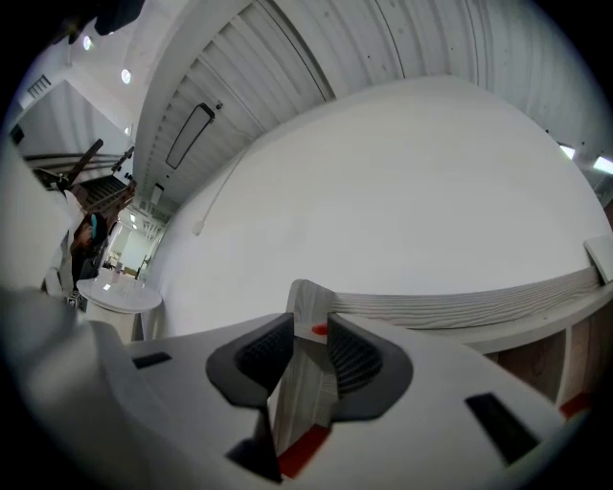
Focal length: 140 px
For this image, determine the depth of the spot at (180, 213). (in inches) Round it. Write numbers in words. Seventy-six inches
For this image, determine the depth of the spot at (354, 134). (in inches) Round it. Write numbers in words. Nineteen inches
For this image, determine the depth of the spot at (201, 327). (in inches) Round it. Write numbers in words. Sixteen inches
For this image, determine the depth of the spot at (426, 140). (in inches) Round it. Write numbers in words. Twelve inches
For this image, determine the depth of the spot at (426, 215). (in inches) Round it. Write numbers in words. Nine inches
For this image, determine the depth of the spot at (240, 245). (in inches) Round it. Write numbers in words. Twenty inches
Range to the spot at (391, 293)? (in inches) Round it. Write numbers in words. Nine inches
